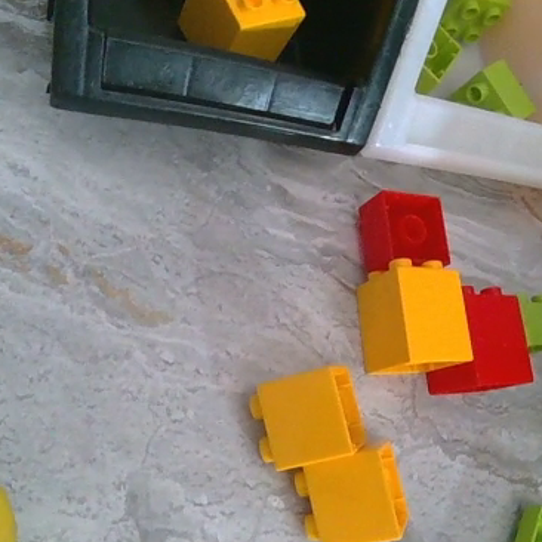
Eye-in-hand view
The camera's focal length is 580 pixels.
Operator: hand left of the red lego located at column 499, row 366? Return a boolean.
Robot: true
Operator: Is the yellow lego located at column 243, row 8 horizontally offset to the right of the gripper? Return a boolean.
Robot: false
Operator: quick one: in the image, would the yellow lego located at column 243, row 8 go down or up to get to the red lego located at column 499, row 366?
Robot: down
